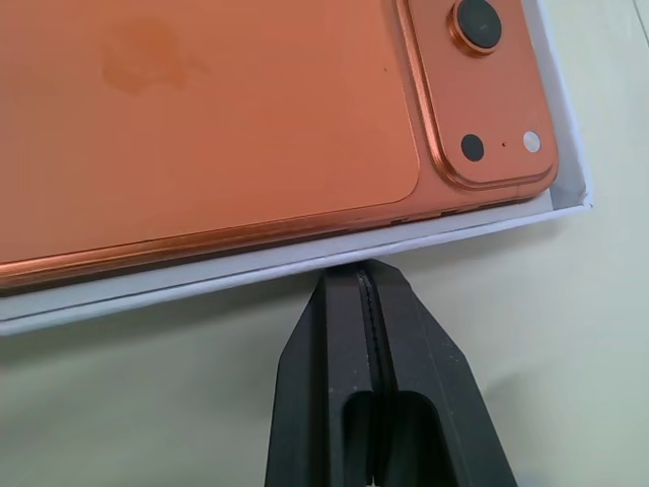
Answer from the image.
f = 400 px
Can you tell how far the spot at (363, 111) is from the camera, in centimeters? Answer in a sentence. From the viewpoint of this photo, the spot at (363, 111) is 9.0 centimeters away.
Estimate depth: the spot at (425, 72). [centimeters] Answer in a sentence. Along the camera's viewing axis, the spot at (425, 72) is 9.7 centimeters out.
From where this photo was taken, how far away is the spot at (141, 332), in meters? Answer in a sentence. The spot at (141, 332) lies at roughly 0.089 meters from the camera.
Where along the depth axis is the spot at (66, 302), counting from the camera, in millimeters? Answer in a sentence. The spot at (66, 302) lies at roughly 68 millimeters from the camera.
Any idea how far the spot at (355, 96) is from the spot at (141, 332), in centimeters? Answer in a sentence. A string stretched from the spot at (355, 96) to the spot at (141, 332) would measure 7.1 centimeters.
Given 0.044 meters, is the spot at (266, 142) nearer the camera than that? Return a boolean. False
